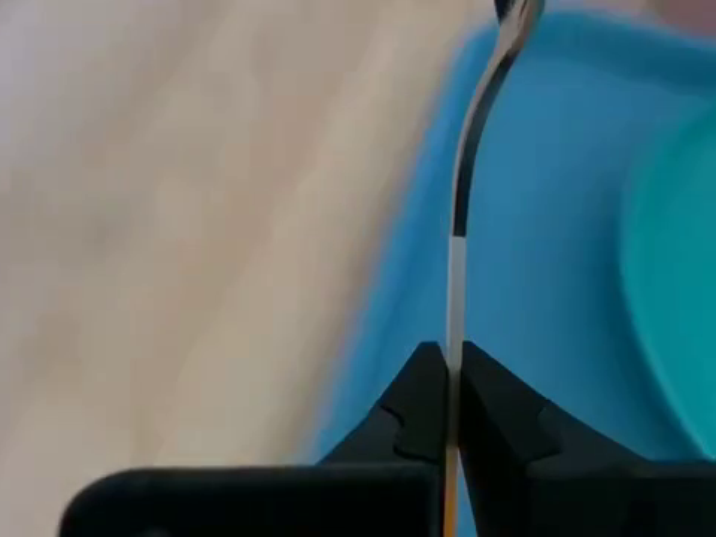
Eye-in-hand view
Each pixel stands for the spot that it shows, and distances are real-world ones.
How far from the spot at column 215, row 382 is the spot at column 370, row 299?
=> Looks like 3.0 inches.
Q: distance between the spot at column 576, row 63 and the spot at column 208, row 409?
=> Estimated: 10.8 inches.
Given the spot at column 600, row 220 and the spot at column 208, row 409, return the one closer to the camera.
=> Looks like the spot at column 208, row 409.
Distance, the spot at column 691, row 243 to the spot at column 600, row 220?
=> About 1.7 inches, straight-line.
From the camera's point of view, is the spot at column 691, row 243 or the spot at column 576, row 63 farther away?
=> the spot at column 576, row 63
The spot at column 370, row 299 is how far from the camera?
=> That's 8.8 inches.
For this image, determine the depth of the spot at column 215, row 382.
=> I'd estimate 8.2 inches.
